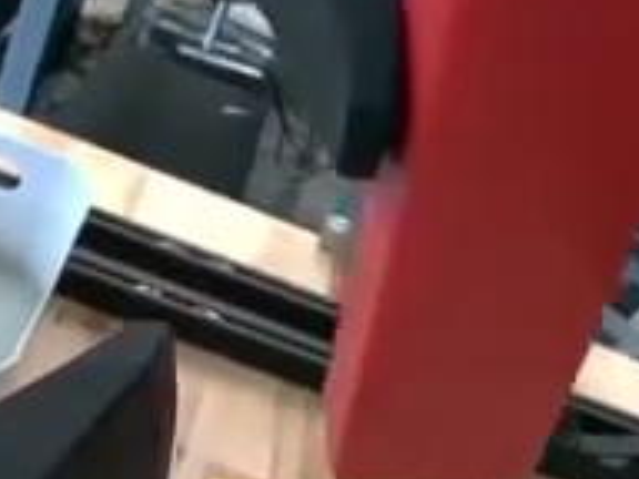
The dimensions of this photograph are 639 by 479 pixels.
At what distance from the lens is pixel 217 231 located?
28.68 inches

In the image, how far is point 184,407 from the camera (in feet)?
1.887

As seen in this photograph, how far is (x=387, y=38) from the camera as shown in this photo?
0.105 m

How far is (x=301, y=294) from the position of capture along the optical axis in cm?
67.9

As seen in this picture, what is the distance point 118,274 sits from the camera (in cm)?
62.8

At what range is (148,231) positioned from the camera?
668 mm

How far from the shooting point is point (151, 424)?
0.313ft

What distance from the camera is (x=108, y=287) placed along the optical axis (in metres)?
0.618

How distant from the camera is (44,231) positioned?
1.926ft
